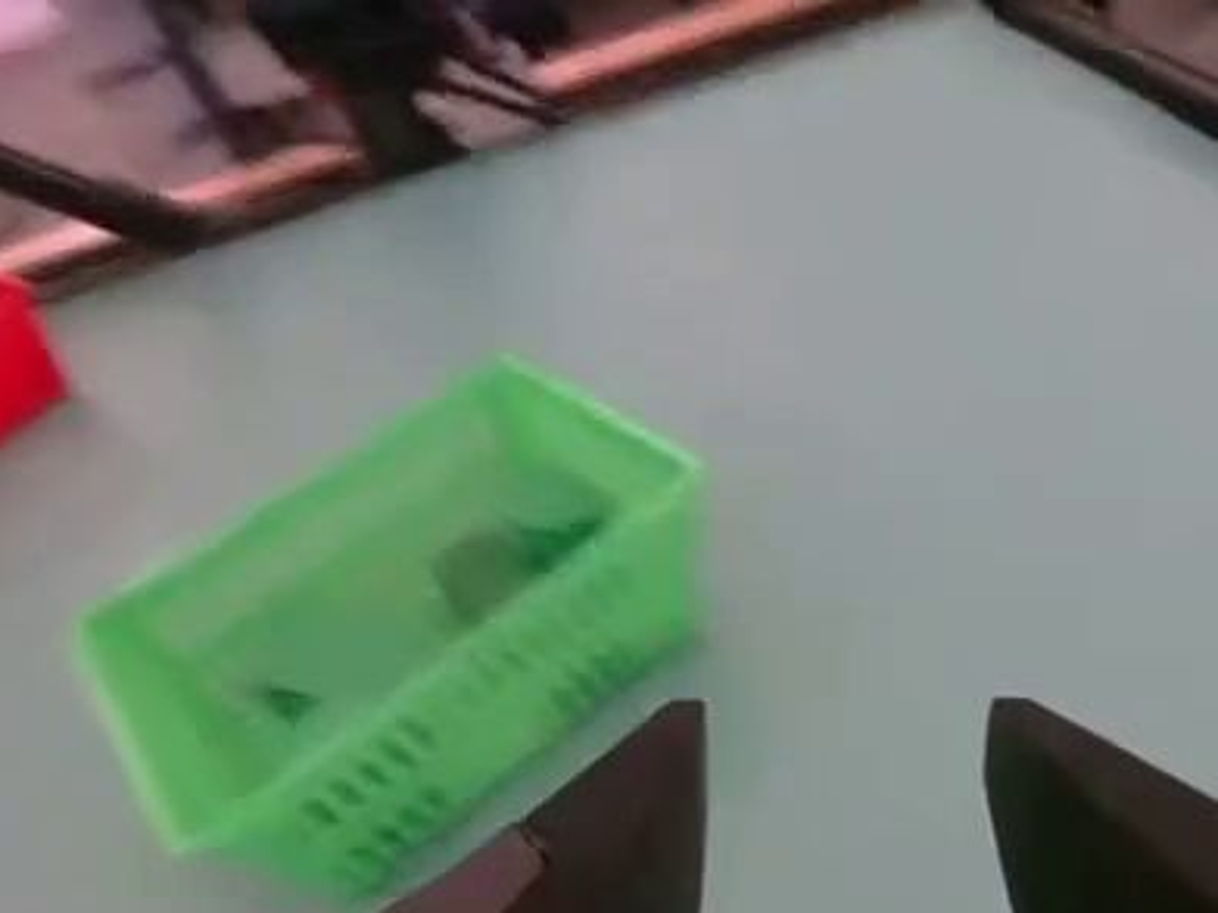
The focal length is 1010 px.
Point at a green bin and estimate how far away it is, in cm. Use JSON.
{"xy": [375, 649], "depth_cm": 30.6}
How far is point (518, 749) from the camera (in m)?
0.27
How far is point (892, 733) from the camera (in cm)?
25.8
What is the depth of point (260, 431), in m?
0.44
